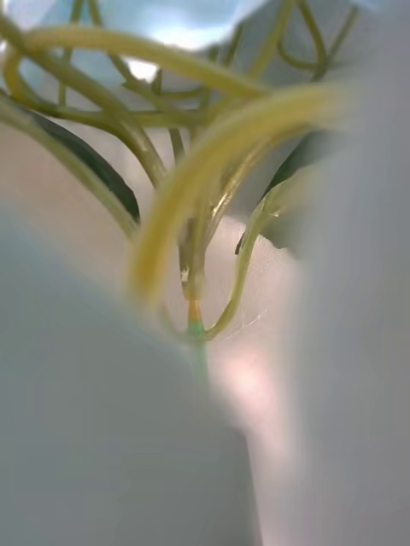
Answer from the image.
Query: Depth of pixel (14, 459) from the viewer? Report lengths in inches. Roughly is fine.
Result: approximately 4 in
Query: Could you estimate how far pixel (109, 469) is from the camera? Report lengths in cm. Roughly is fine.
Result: approximately 10 cm
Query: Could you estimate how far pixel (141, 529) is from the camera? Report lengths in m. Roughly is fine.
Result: approximately 0.11 m
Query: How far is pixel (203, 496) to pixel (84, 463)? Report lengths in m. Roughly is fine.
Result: approximately 0.04 m
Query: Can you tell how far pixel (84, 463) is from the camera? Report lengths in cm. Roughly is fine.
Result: approximately 10 cm
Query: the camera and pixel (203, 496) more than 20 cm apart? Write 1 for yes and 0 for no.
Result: 0
